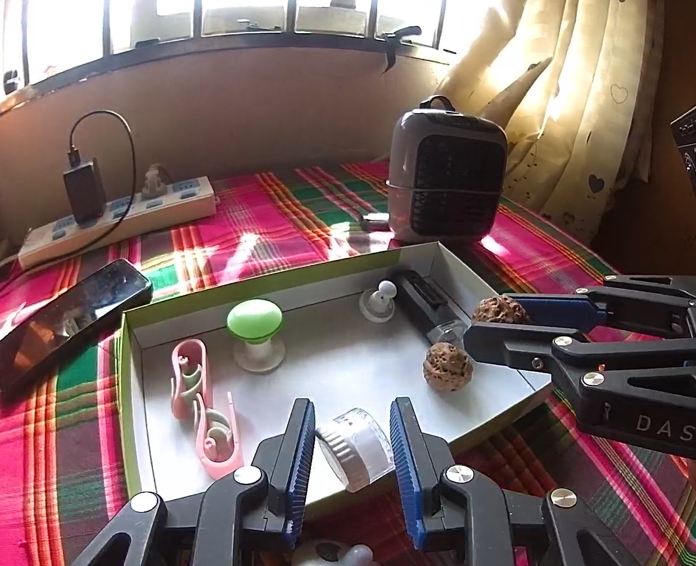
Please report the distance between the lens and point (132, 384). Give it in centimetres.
16.2 centimeters

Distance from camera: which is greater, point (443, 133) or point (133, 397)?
point (443, 133)

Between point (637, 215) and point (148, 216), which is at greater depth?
point (637, 215)

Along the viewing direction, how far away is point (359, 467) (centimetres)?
10.0 centimeters

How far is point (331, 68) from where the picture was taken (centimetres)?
47.6 centimeters

